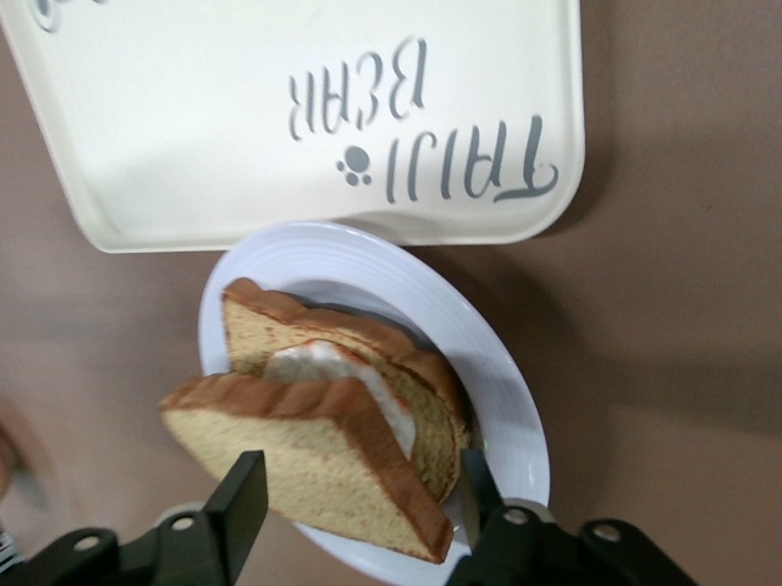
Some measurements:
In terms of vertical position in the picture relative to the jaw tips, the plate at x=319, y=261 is further up.
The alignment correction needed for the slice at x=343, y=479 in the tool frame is 1.0 cm to the left and 2.0 cm down.
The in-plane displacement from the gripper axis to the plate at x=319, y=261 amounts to 2.4 cm to the left and 6.8 cm up.
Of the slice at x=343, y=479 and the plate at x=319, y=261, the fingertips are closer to the slice.
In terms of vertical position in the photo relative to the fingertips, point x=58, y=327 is further up.
